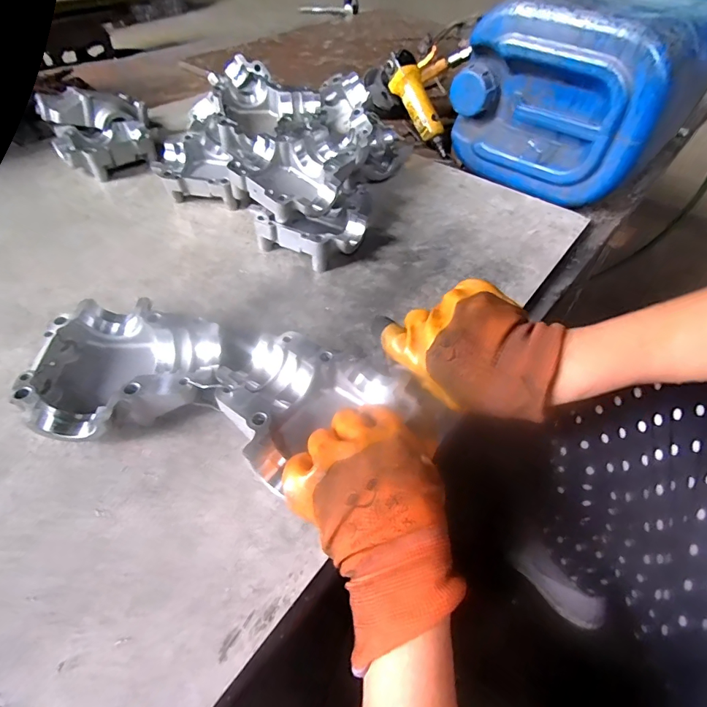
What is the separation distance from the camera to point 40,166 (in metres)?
0.640

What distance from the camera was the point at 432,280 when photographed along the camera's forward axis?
1.678 ft

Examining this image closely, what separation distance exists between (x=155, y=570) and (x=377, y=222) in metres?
0.477

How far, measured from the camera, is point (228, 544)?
0.296 meters

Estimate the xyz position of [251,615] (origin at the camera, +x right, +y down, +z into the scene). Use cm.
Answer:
(-6.6, 16.9, 26.9)

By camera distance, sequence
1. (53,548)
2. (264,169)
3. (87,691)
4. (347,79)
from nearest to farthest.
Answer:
1. (87,691)
2. (53,548)
3. (264,169)
4. (347,79)

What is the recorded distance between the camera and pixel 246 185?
1.636ft

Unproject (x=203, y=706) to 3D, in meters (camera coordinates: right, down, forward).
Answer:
(-0.086, 0.202, 0.239)

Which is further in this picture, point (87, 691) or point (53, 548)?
point (53, 548)

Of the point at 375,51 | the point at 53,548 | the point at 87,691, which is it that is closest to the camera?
the point at 87,691

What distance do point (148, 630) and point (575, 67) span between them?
2.382 feet

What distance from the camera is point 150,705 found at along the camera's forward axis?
24.0 centimetres

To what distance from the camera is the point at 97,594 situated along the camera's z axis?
0.906ft

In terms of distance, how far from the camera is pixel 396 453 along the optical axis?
0.264 meters

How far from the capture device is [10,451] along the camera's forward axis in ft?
1.106

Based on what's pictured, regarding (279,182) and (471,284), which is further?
(279,182)

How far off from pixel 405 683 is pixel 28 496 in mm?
296

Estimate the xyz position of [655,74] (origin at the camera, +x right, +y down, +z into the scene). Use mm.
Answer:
(362, -335, 501)

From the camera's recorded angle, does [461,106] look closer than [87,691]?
No

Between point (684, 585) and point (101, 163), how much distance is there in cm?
85.5

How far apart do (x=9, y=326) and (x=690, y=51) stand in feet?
2.746

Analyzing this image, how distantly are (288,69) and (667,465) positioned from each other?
110.7 centimetres

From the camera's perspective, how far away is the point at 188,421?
36.3 centimetres
